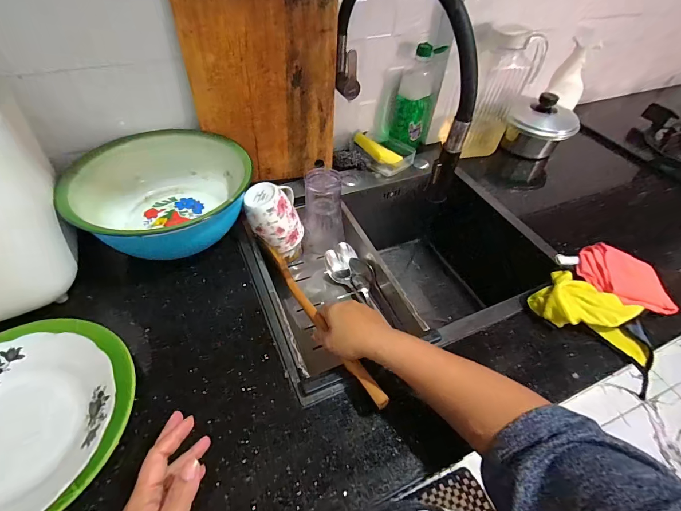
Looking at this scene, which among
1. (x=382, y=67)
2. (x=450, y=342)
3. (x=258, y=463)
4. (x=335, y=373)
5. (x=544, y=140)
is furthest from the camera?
(x=544, y=140)

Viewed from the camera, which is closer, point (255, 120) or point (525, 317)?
point (525, 317)

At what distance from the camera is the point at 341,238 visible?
656mm

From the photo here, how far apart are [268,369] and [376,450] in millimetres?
165

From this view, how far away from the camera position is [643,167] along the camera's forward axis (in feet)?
3.019

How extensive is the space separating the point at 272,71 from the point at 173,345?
468 mm

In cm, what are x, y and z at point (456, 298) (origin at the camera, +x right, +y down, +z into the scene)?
(27.6, 10.3, 84.2)

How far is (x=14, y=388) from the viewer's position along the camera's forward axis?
0.394 m

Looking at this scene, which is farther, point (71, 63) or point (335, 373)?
point (71, 63)

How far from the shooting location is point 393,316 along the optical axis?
1.846 feet

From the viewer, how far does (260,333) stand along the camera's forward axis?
19.35 inches

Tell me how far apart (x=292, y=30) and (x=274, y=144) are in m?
0.197

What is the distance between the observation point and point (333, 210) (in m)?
0.612

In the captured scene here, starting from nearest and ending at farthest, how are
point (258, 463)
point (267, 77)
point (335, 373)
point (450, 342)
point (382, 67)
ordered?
point (258, 463) < point (335, 373) < point (450, 342) < point (267, 77) < point (382, 67)

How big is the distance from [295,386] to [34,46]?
0.600m

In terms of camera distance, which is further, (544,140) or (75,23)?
(544,140)

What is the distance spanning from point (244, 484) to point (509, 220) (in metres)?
0.620

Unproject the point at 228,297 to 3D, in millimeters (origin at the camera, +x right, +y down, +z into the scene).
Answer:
(-174, 65, 530)

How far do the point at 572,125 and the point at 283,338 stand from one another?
0.830 metres

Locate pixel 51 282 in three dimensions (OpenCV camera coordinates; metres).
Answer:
(-0.387, 0.036, 0.451)

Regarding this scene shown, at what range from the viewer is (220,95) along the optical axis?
58.7 centimetres

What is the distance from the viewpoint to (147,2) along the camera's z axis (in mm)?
519

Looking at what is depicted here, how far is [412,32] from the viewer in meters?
0.700
